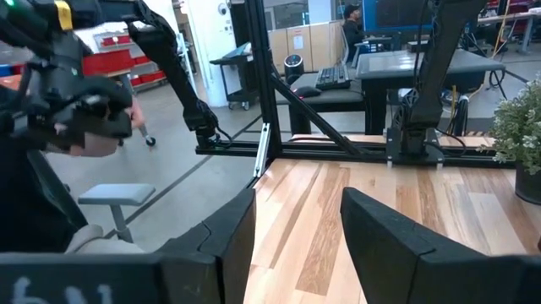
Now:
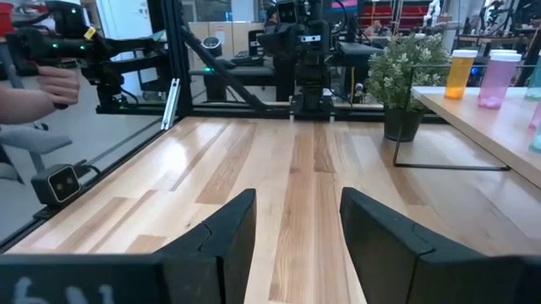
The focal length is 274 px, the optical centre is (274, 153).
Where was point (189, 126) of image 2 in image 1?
[280, 171]
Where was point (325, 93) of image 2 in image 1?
[430, 134]
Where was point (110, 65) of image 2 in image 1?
[207, 111]
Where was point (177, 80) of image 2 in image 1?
[267, 125]
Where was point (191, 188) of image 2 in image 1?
[291, 265]
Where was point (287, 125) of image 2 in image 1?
[385, 173]
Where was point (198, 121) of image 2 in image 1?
[288, 164]
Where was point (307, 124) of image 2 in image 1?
[408, 172]
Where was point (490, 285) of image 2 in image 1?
on the gripper
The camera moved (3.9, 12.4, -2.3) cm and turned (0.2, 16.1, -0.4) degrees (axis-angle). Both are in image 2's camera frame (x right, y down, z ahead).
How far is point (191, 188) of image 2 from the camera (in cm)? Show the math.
Same point in image 1: (291, 265)
Lens distortion: small
Corrected for the turn = (291, 265) rotated by (-0.2, -16.1, 0.4) degrees = (212, 269)
Shift in y = 269 - 188 = 81 px
Pixels from centre = 269 - 153 = 116 px
Depth = (focal length * move down - pixels from centre * move ahead) / shift = (274 * 12.4 - 116 * (-2.3)) / 81 = (3397.6 - (-266.8)) / 81 = 3664.4 / 81 = 45.2 cm
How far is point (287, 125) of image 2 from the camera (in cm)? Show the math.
Same point in image 1: (385, 173)
Lens distortion: small
Corrected for the turn = (385, 173) rotated by (-0.2, -16.1, 0.4) degrees = (302, 173)
Shift in y = 173 - 125 = 48 px
Pixels from centre = 173 - 153 = 20 px
Depth = (focal length * move down - pixels from centre * move ahead) / shift = (274 * 12.4 - 20 * (-2.3)) / 48 = (3397.6 - (-46)) / 48 = 3443.6 / 48 = 71.7 cm
